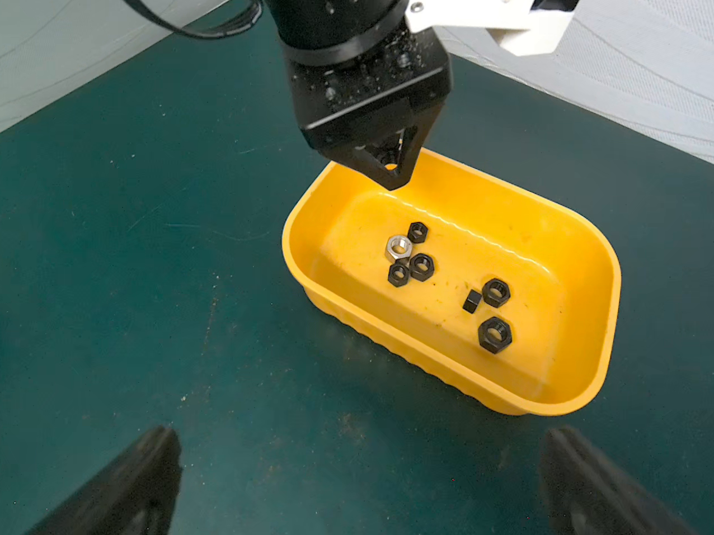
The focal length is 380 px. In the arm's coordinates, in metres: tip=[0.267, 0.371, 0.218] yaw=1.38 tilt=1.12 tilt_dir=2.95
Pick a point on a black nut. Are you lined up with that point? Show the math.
Black nut: pixel (496, 336)
Going straight down, the gripper lands at: (348, 512)
Error right in the image ~ 0.124 m
Error up in the image ~ 0.119 m
Image right, in the arm's axes = (cos(yaw), sin(yaw)) = (cos(1.38), sin(1.38)) = (0.190, 0.982)
Image up, in the arm's axes = (-sin(yaw), cos(yaw)) = (-0.982, 0.190)
Move = error right * image right + error up * image up = 0.124 * (0.190, 0.982) + 0.119 * (-0.982, 0.190) = (-0.093, 0.144) m
New position = tip + move = (0.267, 0.371) + (-0.093, 0.144) = (0.174, 0.515) m
Length of the move = sqrt((-0.093)**2 + 0.144**2) = 0.171 m
Lined up (within 0.02 m)? 0.171 >= 0.02, so no
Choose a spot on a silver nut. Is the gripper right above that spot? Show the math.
Silver nut: pixel (399, 246)
Going straight down, the gripper lands at: (348, 512)
Error right in the image ~ 0.046 m
Error up in the image ~ 0.202 m
Image right, in the arm's axes = (cos(yaw), sin(yaw)) = (cos(1.38), sin(1.38)) = (0.190, 0.982)
Image up, in the arm's axes = (-sin(yaw), cos(yaw)) = (-0.982, 0.190)
Move = error right * image right + error up * image up = 0.046 * (0.190, 0.982) + 0.202 * (-0.982, 0.190) = (-0.190, 0.084) m
New position = tip + move = (0.267, 0.371) + (-0.190, 0.084) = (0.077, 0.455) m
Length of the move = sqrt((-0.190)**2 + 0.084**2) = 0.208 m
Lined up (within 0.02 m)? 0.208 >= 0.02, so no
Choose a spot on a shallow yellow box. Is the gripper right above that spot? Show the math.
Shallow yellow box: pixel (500, 232)
Going straight down, the gripper lands at: (348, 512)
Error right in the image ~ 0.141 m
Error up in the image ~ 0.210 m
Image right, in the arm's axes = (cos(yaw), sin(yaw)) = (cos(1.38), sin(1.38)) = (0.190, 0.982)
Image up, in the arm's axes = (-sin(yaw), cos(yaw)) = (-0.982, 0.190)
Move = error right * image right + error up * image up = 0.141 * (0.190, 0.982) + 0.210 * (-0.982, 0.190) = (-0.179, 0.178) m
New position = tip + move = (0.267, 0.371) + (-0.179, 0.178) = (0.088, 0.549) m
Length of the move = sqrt((-0.179)**2 + 0.178**2) = 0.252 m
Lined up (within 0.02 m)? 0.252 >= 0.02, so no
